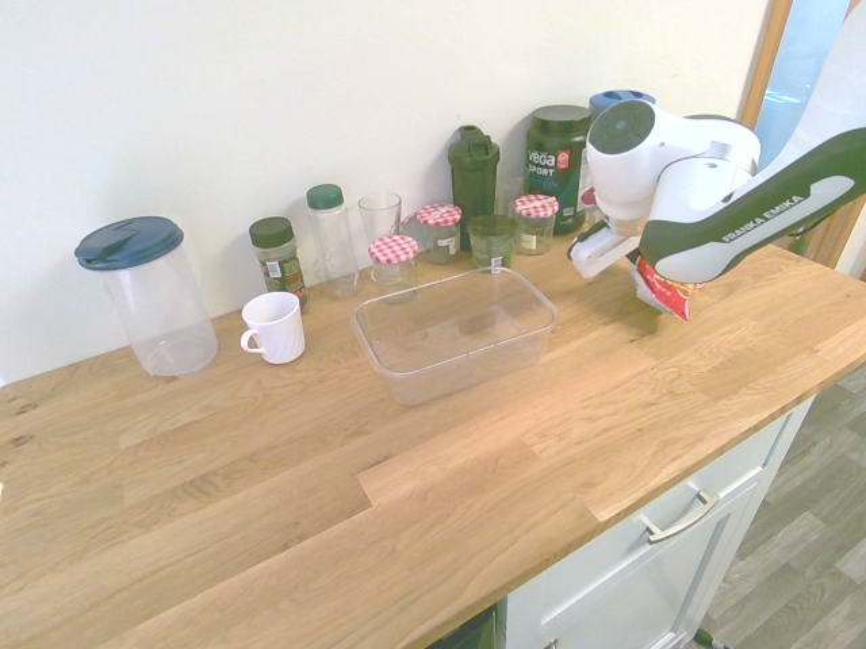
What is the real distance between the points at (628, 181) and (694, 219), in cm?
9.5
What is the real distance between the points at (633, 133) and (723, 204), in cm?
12.2
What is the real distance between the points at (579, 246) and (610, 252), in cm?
5.3
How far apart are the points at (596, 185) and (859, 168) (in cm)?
26.4
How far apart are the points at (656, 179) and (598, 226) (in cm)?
11.8
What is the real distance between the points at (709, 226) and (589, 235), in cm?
22.0
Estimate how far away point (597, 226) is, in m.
0.697
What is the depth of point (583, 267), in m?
0.733
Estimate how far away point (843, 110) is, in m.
0.372
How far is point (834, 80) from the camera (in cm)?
37.9
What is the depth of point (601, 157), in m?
0.562
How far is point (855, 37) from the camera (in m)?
0.364
